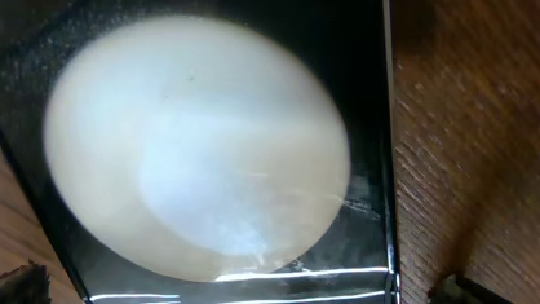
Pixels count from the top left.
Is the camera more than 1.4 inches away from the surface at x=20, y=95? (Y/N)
Y
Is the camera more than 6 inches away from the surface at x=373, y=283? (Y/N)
N
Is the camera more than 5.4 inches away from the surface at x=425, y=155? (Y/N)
N
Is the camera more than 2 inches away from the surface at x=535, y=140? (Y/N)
Y
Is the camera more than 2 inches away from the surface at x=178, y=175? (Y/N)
Y
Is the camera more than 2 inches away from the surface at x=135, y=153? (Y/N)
Y
